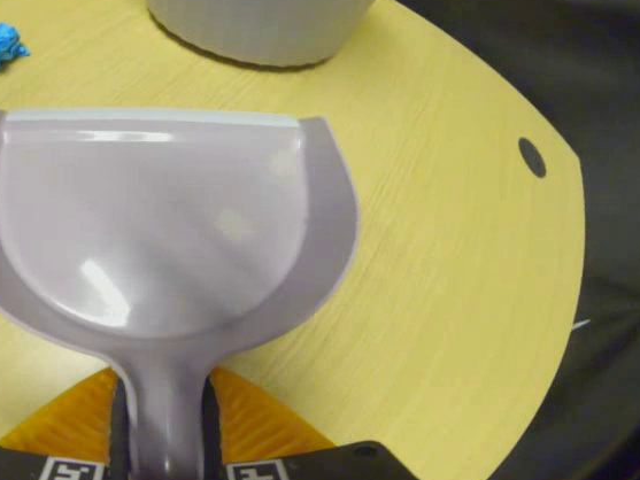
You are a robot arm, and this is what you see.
Q: Determine the additional camera distance of point 144,61 over point 199,175. Measure in millimeters. Number only.
A: 40
Q: Is point 12,66 more in the foreground than point 1,299?
A: No
Q: Distance, point 191,443 to point 144,61? Measure in millimeters. Number only.
A: 281
Q: Where along the depth axis is point 191,443, counting from the camera? Measure in millimeters. Number only.
A: 101
Q: What's the depth of point 237,69 in this frame? Measure in millimeters. Number only.
A: 262
Q: Camera distance of point 421,250? Measure in millimeters. Number only.
A: 290
